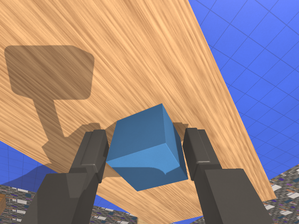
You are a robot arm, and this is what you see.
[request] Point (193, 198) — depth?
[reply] 9 inches
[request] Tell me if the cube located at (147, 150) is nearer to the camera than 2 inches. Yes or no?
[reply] No
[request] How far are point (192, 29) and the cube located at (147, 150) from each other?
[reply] 3 inches
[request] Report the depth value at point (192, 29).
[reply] 4 inches
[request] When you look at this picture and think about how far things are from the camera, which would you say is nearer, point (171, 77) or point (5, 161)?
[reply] Point (171, 77)
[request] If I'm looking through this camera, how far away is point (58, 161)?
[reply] 7 inches
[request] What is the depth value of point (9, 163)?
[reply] 7 inches
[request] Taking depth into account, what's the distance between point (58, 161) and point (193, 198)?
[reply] 7 inches
